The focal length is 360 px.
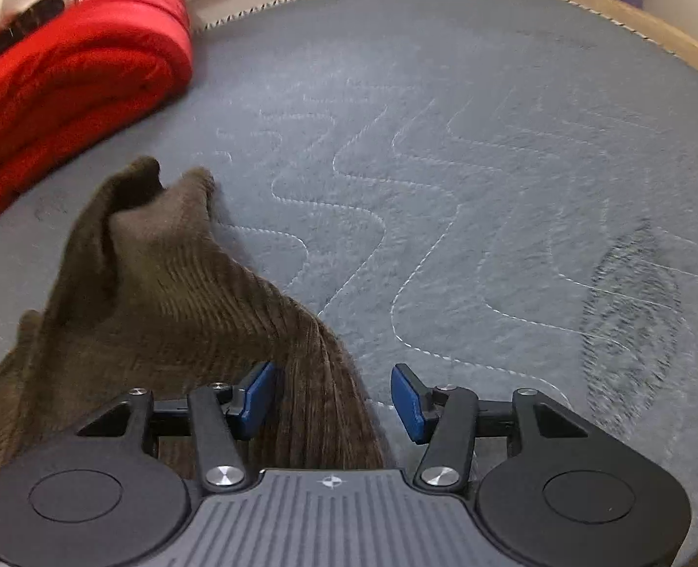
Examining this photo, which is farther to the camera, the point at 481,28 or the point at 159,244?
the point at 481,28

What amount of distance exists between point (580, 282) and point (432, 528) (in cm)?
19.7

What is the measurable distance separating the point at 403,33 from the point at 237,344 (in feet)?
1.685

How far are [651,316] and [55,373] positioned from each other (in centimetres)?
37.5

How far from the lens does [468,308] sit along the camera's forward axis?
19.7 cm

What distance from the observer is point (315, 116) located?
34.1cm

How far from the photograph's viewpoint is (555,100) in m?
0.301

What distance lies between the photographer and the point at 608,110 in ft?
0.928

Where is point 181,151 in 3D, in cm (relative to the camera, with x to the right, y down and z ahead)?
(-18.8, -15.0, 36.3)

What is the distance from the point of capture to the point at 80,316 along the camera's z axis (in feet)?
0.627

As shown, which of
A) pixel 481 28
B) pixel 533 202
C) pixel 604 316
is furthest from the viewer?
pixel 481 28

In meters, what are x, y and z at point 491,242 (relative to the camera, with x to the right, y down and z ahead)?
(0.091, -0.026, 0.219)

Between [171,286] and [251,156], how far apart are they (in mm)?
186

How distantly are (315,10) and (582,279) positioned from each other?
765 millimetres

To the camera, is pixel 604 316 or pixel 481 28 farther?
pixel 481 28

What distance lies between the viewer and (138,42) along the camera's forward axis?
388 millimetres

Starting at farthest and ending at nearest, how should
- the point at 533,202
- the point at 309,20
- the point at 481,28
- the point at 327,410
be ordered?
1. the point at 309,20
2. the point at 481,28
3. the point at 533,202
4. the point at 327,410

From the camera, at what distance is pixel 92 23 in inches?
13.11

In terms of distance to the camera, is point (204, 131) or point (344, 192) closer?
point (344, 192)

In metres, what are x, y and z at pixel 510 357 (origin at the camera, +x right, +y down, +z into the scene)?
(0.085, 0.038, 0.177)

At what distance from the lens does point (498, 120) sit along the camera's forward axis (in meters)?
0.291

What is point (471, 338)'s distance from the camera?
0.187 metres

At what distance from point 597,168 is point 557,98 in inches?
4.61
